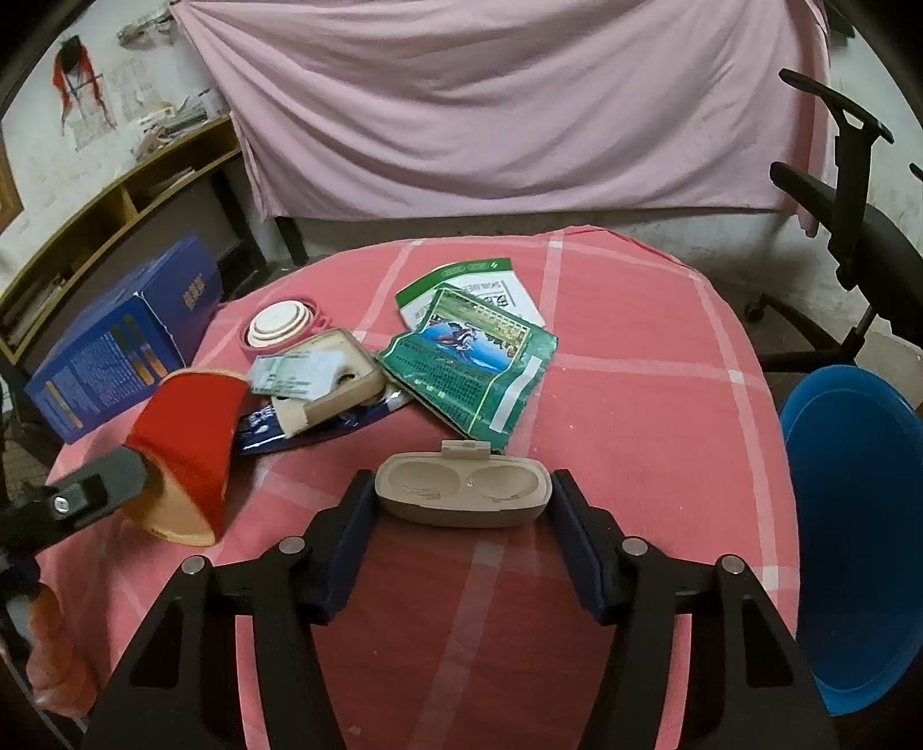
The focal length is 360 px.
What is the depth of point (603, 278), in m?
0.196
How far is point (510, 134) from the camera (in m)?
0.713
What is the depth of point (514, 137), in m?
0.716
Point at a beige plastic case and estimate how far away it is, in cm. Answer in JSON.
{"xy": [462, 488], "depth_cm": 10.7}
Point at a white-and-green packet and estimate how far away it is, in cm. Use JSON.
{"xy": [463, 282], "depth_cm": 18.6}
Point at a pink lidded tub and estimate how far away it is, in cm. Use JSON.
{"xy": [277, 329], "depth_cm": 18.7}
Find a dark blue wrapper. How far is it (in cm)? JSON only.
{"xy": [271, 430], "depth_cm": 13.4}
